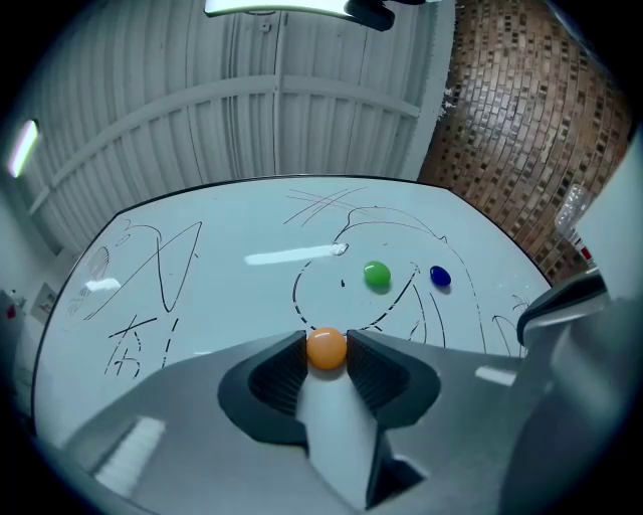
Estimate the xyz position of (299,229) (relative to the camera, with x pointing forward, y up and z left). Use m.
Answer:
(0.201, 0.035, 0.033)

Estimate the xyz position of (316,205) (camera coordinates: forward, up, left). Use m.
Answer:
(0.254, 0.086, 0.013)

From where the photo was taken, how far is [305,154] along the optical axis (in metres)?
1.309

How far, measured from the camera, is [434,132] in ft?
3.101

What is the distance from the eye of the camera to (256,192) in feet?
0.921

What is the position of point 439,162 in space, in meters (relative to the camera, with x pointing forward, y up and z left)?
(1.012, 0.817, -1.007)

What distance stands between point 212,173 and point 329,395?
1.752m

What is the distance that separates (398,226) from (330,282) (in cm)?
16.2

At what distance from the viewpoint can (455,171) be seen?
0.899 metres

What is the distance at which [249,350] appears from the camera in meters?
0.068

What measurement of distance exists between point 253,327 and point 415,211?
33.9cm

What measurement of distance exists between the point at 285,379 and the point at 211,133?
1694 millimetres

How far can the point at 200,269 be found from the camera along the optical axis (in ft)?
0.460

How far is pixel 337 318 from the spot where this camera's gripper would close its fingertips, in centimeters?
1.1

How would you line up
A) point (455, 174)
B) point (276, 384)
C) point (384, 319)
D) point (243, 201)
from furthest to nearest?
point (455, 174) > point (243, 201) > point (384, 319) > point (276, 384)

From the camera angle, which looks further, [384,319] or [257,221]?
[257,221]

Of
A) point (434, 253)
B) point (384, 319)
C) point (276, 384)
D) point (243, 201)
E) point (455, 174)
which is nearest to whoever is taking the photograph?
point (276, 384)

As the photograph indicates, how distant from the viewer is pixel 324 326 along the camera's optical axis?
0.115 metres

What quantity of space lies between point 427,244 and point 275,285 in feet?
0.717

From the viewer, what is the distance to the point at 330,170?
1.483 m

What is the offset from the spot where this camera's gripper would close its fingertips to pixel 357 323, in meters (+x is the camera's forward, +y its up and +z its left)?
(0.008, -0.003, -0.019)

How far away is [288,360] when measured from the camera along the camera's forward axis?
3.23 inches

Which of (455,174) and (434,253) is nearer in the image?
(434,253)

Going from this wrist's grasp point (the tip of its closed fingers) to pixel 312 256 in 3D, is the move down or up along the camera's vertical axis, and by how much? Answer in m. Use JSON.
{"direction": "up", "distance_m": 0.052}

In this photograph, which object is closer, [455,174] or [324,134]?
[455,174]

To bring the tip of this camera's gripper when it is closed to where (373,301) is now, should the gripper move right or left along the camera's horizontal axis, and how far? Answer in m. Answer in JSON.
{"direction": "right", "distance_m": 0.038}

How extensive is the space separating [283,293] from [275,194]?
219 mm
